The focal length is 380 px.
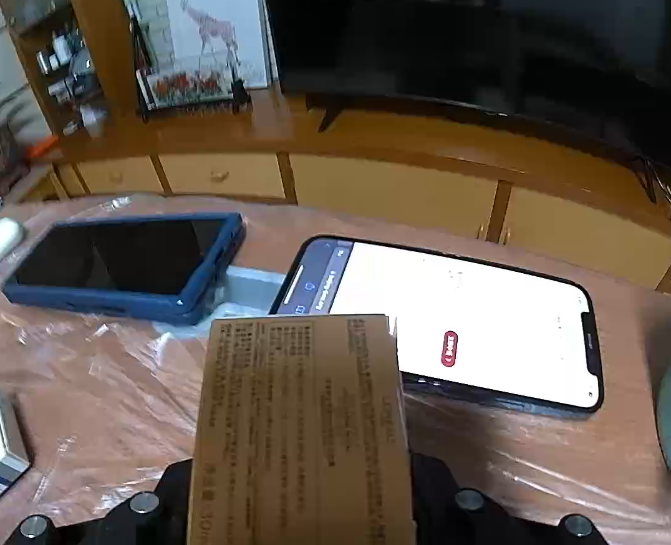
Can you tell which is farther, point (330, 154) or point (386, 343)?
point (330, 154)

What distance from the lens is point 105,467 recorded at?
11.6 cm

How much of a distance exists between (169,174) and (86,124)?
2.614 feet

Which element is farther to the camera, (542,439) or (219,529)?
(542,439)

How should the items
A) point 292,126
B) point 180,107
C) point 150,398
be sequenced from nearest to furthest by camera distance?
1. point 150,398
2. point 292,126
3. point 180,107

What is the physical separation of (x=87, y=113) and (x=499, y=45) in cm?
167.2

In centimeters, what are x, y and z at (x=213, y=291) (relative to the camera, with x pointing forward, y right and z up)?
(17.3, -5.7, -0.8)

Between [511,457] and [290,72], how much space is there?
1094mm

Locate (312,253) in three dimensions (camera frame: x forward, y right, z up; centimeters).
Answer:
(17.9, -1.0, 0.9)

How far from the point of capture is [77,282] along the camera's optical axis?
6.63 inches

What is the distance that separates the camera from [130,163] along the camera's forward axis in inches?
46.23

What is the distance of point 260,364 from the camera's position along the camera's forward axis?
84 millimetres

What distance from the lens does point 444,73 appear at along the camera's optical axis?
87.8 centimetres

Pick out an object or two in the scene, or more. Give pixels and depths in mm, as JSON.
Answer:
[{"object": "brown cardboard box", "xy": [303, 436], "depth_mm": 73}, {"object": "blue-cased phone", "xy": [125, 264], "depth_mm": 174}, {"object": "lit phone", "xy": [469, 330], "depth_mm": 144}]

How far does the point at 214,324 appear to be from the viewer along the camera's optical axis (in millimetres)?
92

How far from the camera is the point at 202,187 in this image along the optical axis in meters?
1.169

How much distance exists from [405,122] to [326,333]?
1.026 meters

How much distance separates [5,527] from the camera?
0.092 meters
